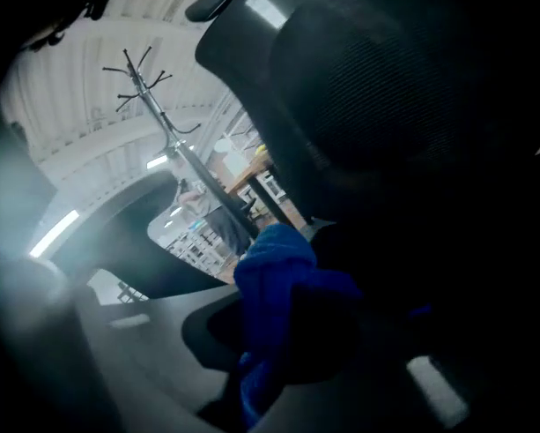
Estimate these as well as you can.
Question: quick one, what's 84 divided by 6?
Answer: 84 divided by 6 is 14.

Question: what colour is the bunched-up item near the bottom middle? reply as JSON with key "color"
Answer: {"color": "blue"}

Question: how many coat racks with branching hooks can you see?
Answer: There is one coat rack.

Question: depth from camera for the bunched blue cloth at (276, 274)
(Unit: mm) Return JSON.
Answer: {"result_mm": 81}

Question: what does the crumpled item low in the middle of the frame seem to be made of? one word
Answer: Fabric

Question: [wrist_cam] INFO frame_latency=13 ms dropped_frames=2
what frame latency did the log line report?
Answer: The reported frame latency was 13 ms.

